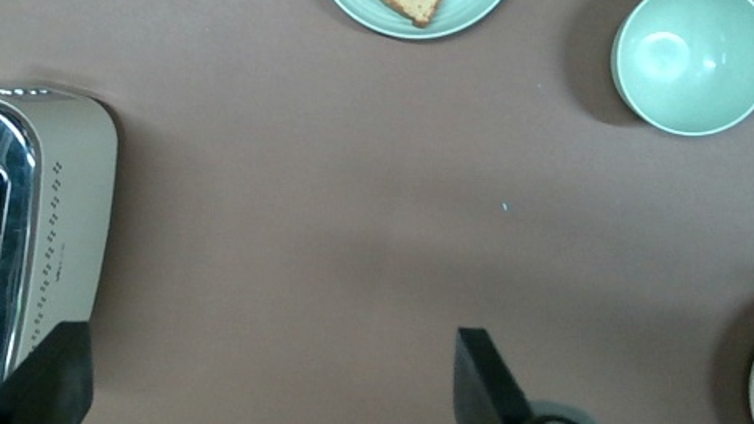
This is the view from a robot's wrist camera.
Wrist-cam up/down from the tool axis toward the toaster = up
TCP to the toaster along tool axis (inches) = 11
the toaster side relative to gripper (left/right) = left
